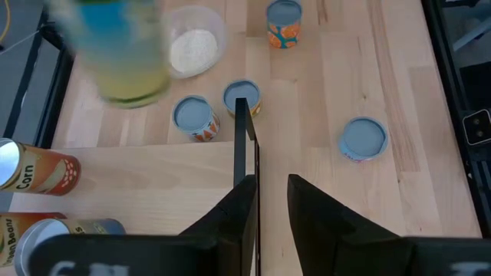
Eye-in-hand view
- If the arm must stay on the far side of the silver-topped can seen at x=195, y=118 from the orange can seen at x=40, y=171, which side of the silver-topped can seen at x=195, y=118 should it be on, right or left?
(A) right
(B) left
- (A) right
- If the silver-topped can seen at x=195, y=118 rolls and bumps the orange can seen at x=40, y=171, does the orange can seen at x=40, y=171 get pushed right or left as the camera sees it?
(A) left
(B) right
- (A) left
